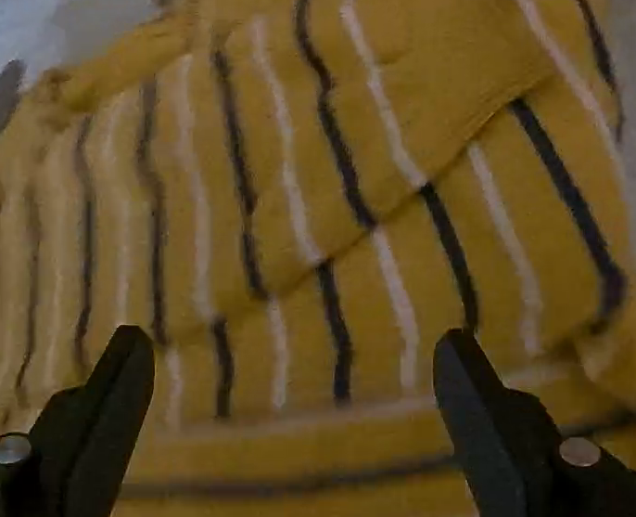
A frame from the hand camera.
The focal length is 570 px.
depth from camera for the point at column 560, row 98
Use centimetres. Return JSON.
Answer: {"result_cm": 16.3}
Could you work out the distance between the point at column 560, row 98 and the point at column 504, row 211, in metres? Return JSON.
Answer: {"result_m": 0.040}
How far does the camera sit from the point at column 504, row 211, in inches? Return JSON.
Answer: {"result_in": 6.5}
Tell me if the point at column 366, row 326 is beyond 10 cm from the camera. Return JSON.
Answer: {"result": true}
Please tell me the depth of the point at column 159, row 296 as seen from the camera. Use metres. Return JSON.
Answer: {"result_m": 0.207}
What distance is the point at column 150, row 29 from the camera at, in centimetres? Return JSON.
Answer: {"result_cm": 26.8}
